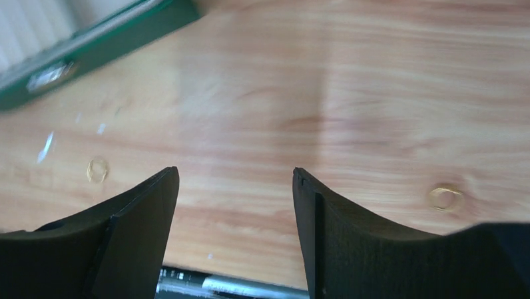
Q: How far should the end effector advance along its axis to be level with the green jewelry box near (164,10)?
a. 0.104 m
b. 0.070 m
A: a
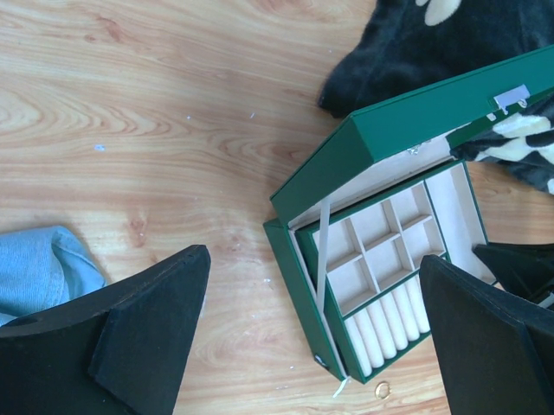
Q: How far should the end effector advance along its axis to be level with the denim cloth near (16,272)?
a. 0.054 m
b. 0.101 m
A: a
